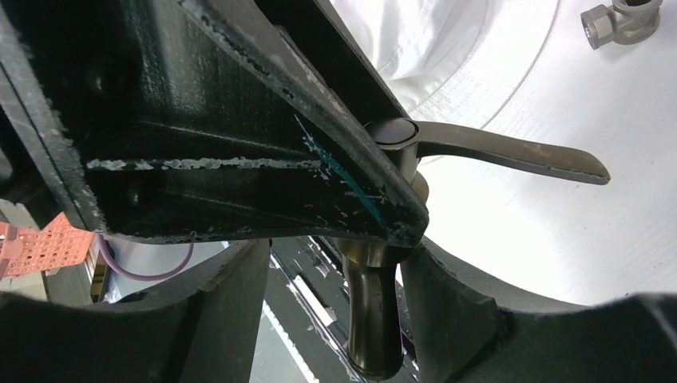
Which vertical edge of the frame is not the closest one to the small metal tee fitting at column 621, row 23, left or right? Left
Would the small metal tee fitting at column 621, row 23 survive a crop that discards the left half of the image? Yes
